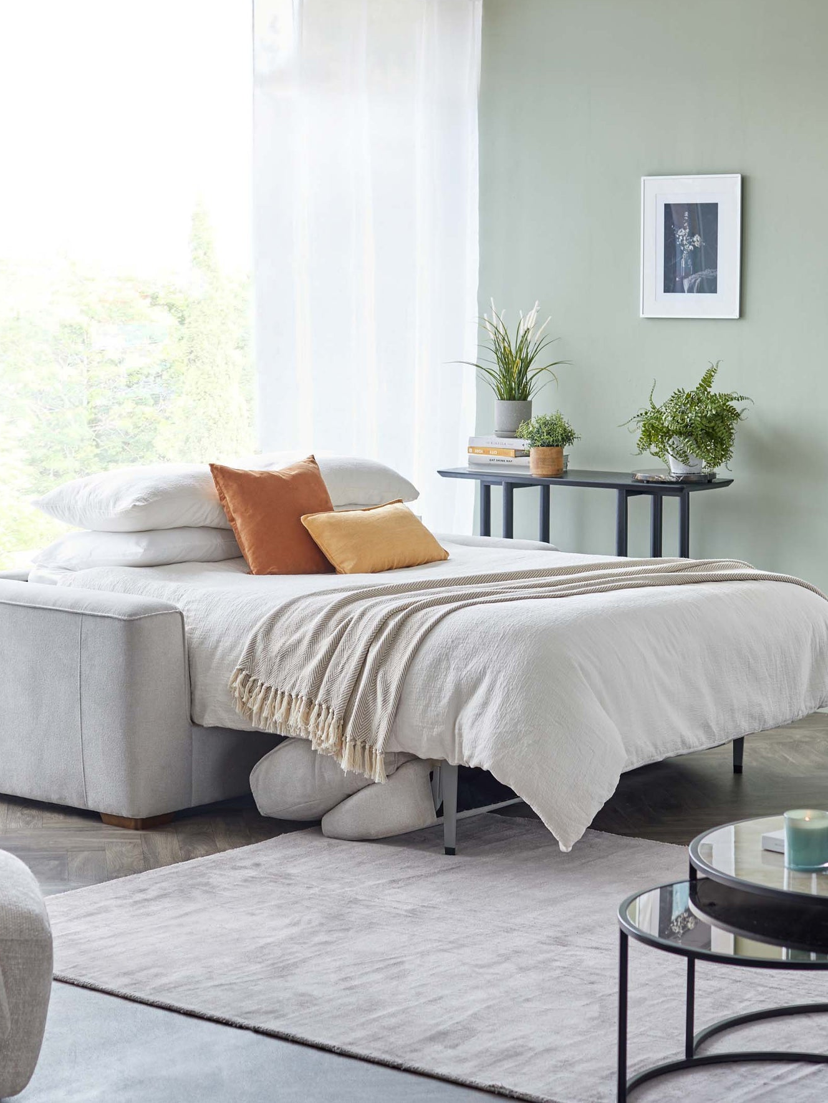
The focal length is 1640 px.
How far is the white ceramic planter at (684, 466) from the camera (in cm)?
618.8
